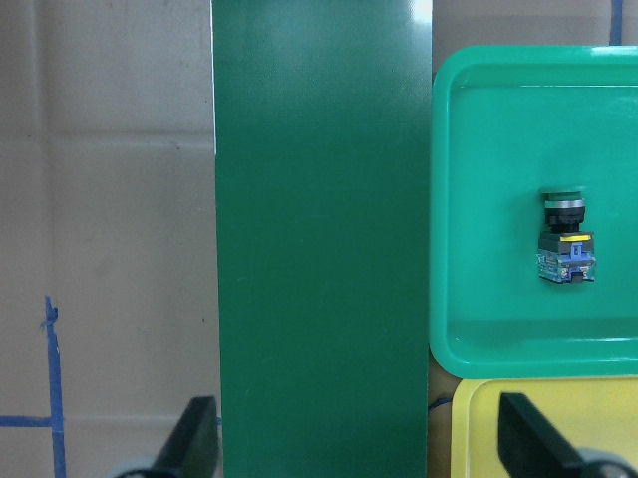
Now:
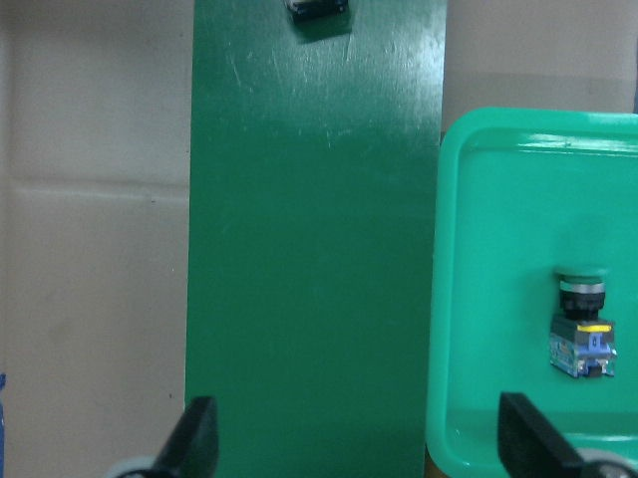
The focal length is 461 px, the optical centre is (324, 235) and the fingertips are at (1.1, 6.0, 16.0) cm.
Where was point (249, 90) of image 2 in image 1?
[264, 48]
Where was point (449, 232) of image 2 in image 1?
[442, 161]
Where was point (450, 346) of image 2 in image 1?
[447, 265]
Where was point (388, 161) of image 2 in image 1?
[385, 105]
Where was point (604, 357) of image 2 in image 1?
[585, 263]
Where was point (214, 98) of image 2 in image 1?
[233, 58]
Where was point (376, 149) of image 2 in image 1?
[374, 94]
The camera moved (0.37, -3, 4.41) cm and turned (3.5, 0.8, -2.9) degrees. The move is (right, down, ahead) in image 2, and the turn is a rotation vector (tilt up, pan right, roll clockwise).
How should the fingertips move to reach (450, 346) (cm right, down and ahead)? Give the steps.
In image 1: (447, 265)
Lens distortion: small
Corrected for the turn = (447, 265) rotated by (-3.5, -0.8, 2.9) degrees = (438, 299)
Shift in y = 299 - 346 = -47 px
Pixels from centre = 299 - 235 = 64 px
Depth = (focal length * move down - pixels from centre * move ahead) / shift = (461 * (-3) - 64 * 4.41) / (-47) = (-1383 - 282.24) / (-47) = -1665.24 / (-47) = 35.4 cm
Right of the camera = (x - centre x) * depth / focal length = (450 - 324) * 35.4 / 461 = 9.7 cm
Down from the camera = (y - centre y) * depth / focal length = (346 - 235) * 35.4 / 461 = 8.5 cm
From the fingertips = (right, down, depth) - fingertips = (9.7, 8.5, 35.4) - (1.1, 6.0, 16.0) = (8.6, 2.5, 19.4) cm
Is that point where the fingertips would close? no
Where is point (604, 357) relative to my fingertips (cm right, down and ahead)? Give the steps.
In image 1: (585, 263)
Lens distortion: small
Corrected for the turn = (585, 263) rotated by (-3.5, -0.8, 2.9) degrees = (576, 304)
Shift in y = 304 - 357 = -53 px
Pixels from centre = 304 - 235 = 69 px
Depth = (focal length * move down - pixels from centre * move ahead) / shift = (461 * (-3) - 69 * 4.41) / (-53) = (-1383 - 304.29) / (-53) = -1687.29 / (-53) = 31.8 cm
Right of the camera = (x - centre x) * depth / focal length = (604 - 324) * 31.8 / 461 = 19.3 cm
Down from the camera = (y - centre y) * depth / focal length = (357 - 235) * 31.8 / 461 = 8.4 cm
From the fingertips = (right, down, depth) - fingertips = (19.3, 8.4, 31.8) - (1.1, 6.0, 16.0) = (18.2, 2.4, 15.8) cm
Is that point where the fingertips would close? no
